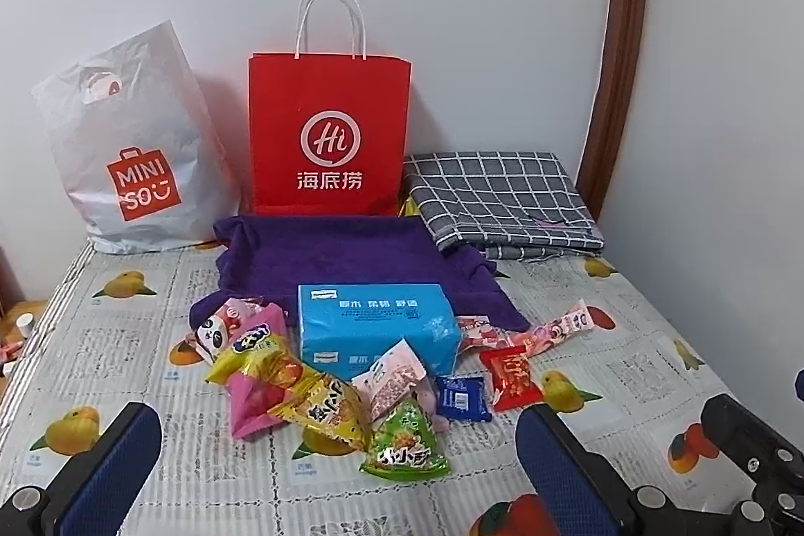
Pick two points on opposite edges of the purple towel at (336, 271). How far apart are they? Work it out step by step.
Physical size ~ 34.5 cm
Edges: (218, 271), (493, 273)
Size in pixels = sqrt((493 - 218)**2 + (273 - 271)**2) = 275 px
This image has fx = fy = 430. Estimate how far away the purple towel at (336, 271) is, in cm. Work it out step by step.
Distance = focal length * physical size / size in pixels = 430 * 34.5 / 275 = 53.9 cm
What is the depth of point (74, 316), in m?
0.455
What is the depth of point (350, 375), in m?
0.406
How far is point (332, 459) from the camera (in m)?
0.332
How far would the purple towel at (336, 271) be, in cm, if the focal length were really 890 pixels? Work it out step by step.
Distance = focal length * physical size / size in pixels = 890 * 34.5 / 275 = 111.7 cm
